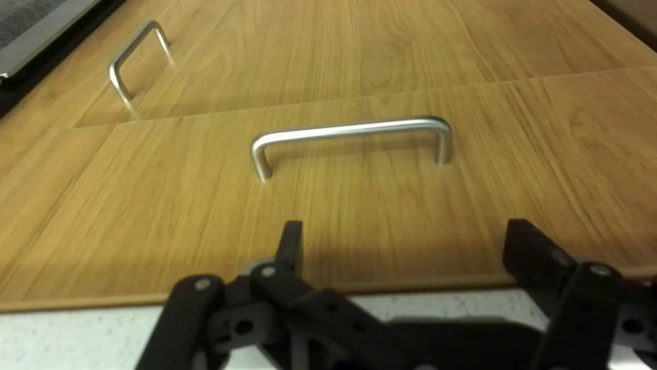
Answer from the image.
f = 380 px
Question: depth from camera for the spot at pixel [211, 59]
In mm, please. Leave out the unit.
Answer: 349

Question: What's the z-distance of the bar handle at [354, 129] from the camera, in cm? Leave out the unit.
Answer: 20.5

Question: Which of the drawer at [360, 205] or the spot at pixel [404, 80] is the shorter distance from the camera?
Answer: drawer at [360, 205]

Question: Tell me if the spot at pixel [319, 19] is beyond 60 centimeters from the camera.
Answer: No.

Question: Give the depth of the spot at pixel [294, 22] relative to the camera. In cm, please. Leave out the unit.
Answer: 38.7

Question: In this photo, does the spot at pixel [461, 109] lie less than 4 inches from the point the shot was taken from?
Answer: No.

